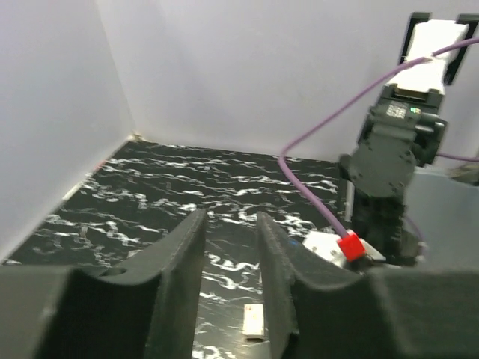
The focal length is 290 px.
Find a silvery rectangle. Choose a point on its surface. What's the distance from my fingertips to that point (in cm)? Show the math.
Where the fingertips would meet: at (230, 217), depth ≈ 14.9 cm
Silvery rectangle: at (253, 320), depth ≈ 49.4 cm
Forward = object depth - fingertip depth = 49.4 - 14.9 = 34.5 cm
Right of the fingertips ≈ 3.5 cm
Down from the fingertips ≈ 21.7 cm
Straight-line distance = sqrt(forward^2 + right^2 + down^2) = sqrt(34.5^2 + 3.5^2 + 21.7^2) = 40.9 cm
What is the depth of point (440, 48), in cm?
39.4
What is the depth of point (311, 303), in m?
0.065
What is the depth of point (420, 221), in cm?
64.4
